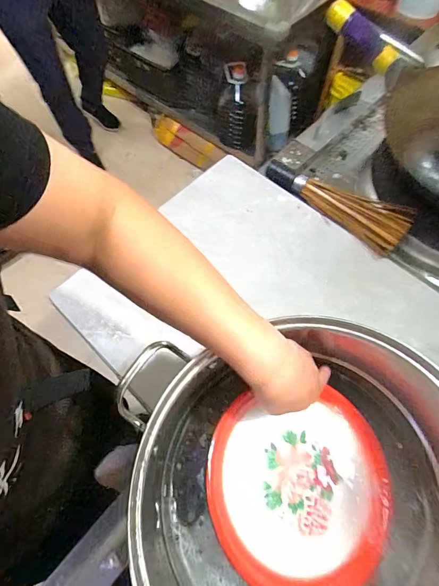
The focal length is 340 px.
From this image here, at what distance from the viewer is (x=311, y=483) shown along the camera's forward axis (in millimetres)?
434

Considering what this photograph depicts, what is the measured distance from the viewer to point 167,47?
1.491m

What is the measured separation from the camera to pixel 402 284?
608mm

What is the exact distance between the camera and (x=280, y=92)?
4.410 ft

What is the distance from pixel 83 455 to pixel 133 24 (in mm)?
1759

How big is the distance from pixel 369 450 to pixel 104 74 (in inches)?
81.04

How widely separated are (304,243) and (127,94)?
1.648 meters

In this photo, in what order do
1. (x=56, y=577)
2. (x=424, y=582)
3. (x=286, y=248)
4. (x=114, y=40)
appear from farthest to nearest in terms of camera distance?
(x=114, y=40) → (x=286, y=248) → (x=56, y=577) → (x=424, y=582)

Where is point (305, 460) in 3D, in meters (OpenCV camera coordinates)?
(0.112, 0.218, 0.445)

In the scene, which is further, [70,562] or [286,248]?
[286,248]

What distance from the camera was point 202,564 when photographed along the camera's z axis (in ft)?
1.310

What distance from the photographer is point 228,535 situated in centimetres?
37.6

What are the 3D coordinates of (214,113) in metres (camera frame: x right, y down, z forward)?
(-0.023, -0.831, 1.581)

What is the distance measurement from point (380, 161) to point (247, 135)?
2.926 ft

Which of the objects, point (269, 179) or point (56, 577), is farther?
point (269, 179)

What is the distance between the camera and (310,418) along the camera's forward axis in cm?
46.7

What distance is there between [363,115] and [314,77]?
708 mm

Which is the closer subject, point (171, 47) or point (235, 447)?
point (235, 447)

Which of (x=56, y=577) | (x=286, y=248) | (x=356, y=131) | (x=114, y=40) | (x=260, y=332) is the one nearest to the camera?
(x=260, y=332)

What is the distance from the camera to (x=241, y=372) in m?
0.333

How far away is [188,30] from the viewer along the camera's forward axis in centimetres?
133.0

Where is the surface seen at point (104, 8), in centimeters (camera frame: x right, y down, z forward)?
(-51.2, -126.4, 151.9)

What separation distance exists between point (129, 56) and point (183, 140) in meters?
0.463
